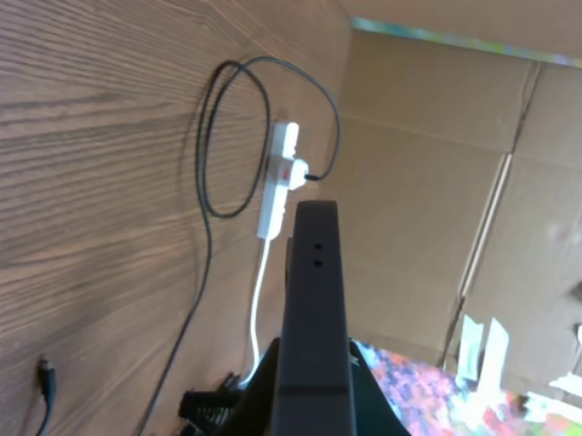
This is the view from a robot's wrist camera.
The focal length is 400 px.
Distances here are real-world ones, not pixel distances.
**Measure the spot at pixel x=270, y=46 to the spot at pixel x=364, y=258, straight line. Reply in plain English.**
Just about 25.5 in.

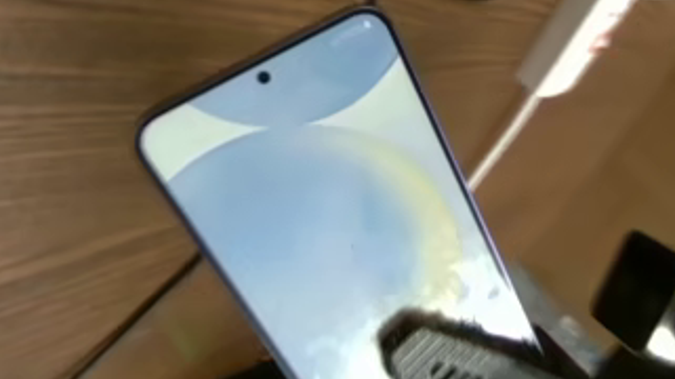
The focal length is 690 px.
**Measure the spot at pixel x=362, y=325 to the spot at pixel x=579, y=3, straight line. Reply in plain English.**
Just about 12.4 in.

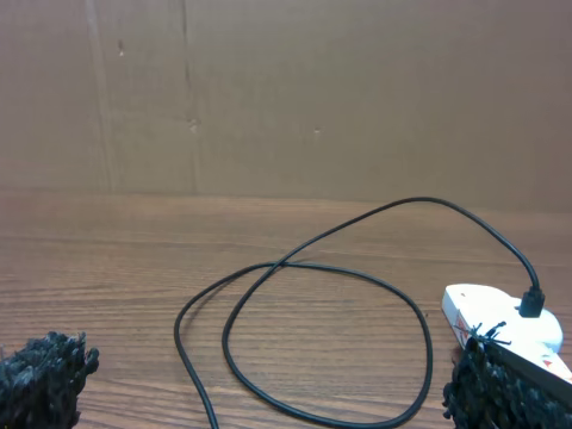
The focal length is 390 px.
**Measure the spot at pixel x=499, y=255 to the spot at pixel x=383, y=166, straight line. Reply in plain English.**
Just about 8.3 in.

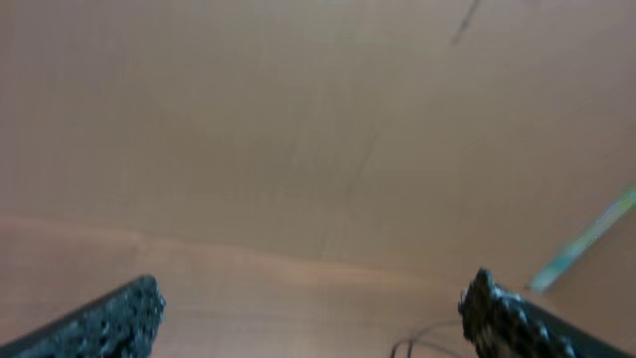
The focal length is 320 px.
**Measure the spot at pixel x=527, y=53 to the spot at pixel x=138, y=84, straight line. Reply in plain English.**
Just about 26.1 in.

